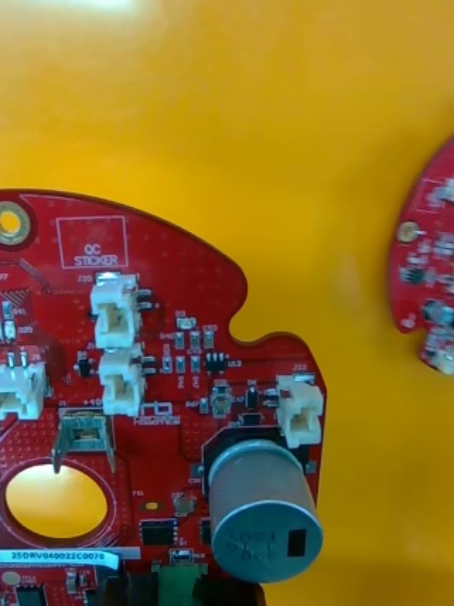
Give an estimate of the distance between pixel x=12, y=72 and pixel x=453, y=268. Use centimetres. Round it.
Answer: Roughly 15 cm.
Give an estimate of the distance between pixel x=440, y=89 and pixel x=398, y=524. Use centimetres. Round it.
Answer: Roughly 17 cm.
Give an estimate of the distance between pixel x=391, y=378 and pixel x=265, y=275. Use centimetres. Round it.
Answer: Roughly 6 cm.
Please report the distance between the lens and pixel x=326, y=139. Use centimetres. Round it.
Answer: Roughly 18 cm.
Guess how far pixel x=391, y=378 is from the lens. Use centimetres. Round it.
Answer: Roughly 21 cm.
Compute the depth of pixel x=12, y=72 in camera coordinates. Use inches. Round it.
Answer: Roughly 6 in.
